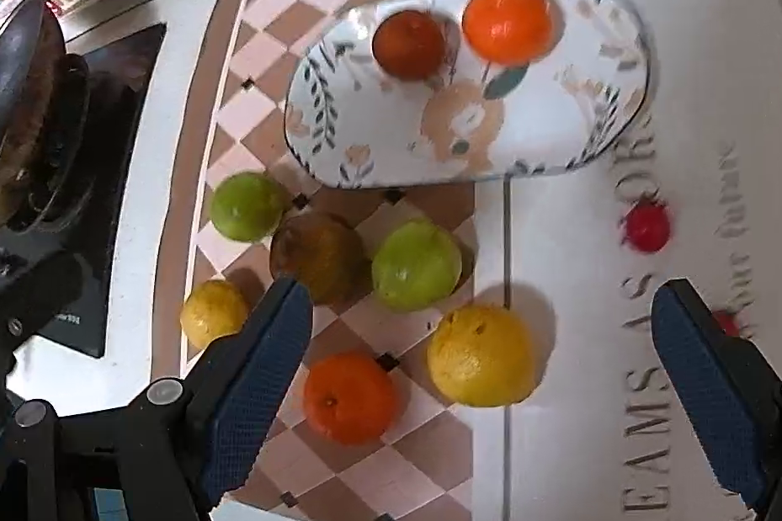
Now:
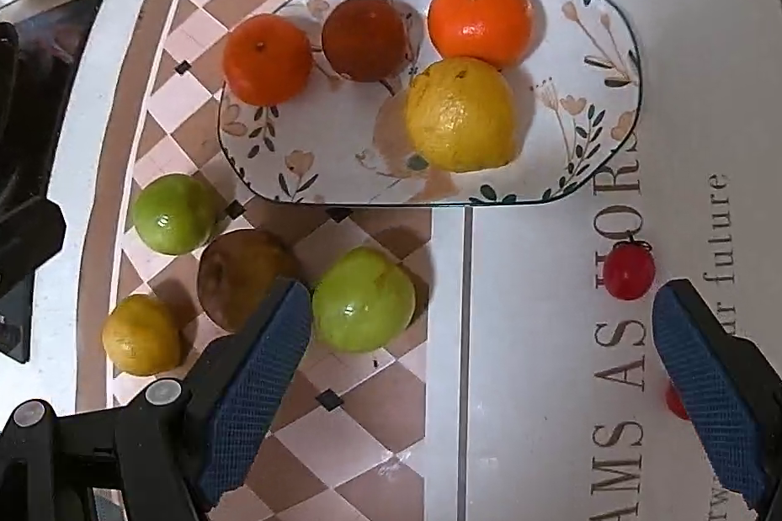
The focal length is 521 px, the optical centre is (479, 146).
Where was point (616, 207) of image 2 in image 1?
[634, 174]
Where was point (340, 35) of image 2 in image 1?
[387, 45]
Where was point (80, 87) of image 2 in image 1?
[150, 108]
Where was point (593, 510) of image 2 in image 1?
[628, 454]
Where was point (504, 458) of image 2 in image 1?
[544, 405]
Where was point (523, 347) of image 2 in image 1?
[559, 302]
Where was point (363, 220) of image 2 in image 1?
[415, 198]
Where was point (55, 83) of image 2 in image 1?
[125, 106]
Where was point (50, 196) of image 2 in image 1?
[126, 205]
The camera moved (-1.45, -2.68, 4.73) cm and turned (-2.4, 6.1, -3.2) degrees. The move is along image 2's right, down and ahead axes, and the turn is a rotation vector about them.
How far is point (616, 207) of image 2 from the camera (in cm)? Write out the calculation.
In image 1: (634, 174)
Lens distortion: small
Without the rotation = (634, 174) rotated by (2.4, -6.1, 3.2) degrees = (574, 159)
Parallax in y = 159 - 207 = -48 px
Pixels from centre = 159 - 146 = 13 px
Depth = (focal length * move down - pixels from centre * move ahead) / parallax = (521 * (-2.68) - 13 * 4.73) / (-48) = (-1396.28 - 61.49) / (-48) = -1457.77 / (-48) = 30.4 cm
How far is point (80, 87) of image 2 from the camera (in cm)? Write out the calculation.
In image 1: (150, 108)
Lens distortion: too large to triangulate
Estimated depth ≈ 41.8 cm
